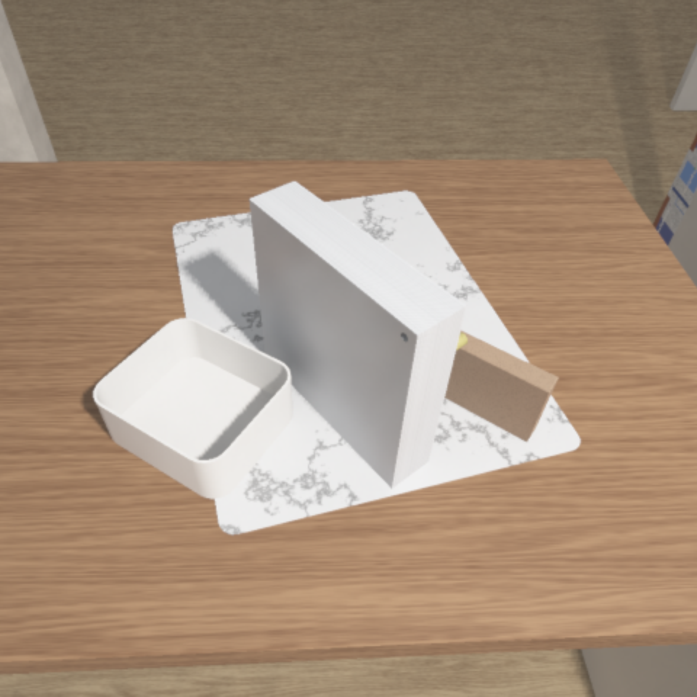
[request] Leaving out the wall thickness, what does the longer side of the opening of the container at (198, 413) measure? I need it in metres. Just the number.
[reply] 0.118
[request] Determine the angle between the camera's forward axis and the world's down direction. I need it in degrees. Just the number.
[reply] 43
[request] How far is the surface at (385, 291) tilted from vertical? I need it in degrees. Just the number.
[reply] 90
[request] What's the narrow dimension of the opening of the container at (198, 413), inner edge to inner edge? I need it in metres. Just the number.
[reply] 0.103
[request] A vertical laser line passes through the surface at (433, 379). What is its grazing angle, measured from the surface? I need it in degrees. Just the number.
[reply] 0
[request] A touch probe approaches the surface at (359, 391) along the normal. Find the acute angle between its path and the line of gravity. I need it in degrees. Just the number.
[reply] 90
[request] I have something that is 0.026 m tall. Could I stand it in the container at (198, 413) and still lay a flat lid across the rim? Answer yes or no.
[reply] Yes.
